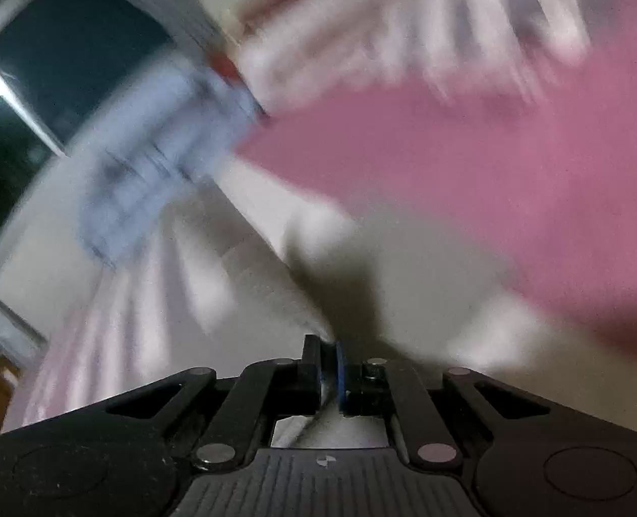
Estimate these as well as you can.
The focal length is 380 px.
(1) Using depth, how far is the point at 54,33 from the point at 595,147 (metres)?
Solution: Best guess: 2.088 metres.
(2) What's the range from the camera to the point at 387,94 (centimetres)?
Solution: Looks like 41.9 centimetres.
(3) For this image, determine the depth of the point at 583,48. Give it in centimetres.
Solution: Around 22.8 centimetres.
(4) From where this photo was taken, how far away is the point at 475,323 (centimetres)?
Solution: Its depth is about 15.4 centimetres.
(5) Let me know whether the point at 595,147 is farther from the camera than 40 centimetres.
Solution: no
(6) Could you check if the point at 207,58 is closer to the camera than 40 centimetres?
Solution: no
